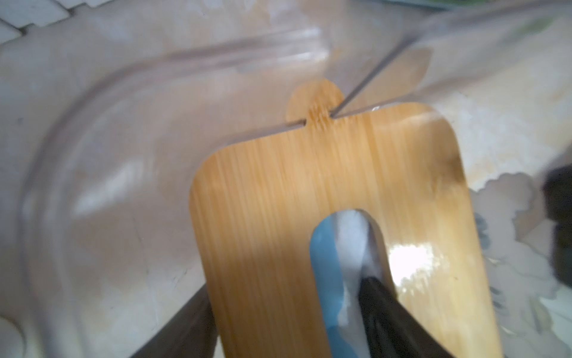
Input: Robot, how far forward along the gripper's axis is the slotted bamboo board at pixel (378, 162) from your fingertips?
Output: 0.014 m
Input: The slotted bamboo board: lateral and vertical shift needed to align the TCP?
Output: right 0.036 m, then up 0.056 m
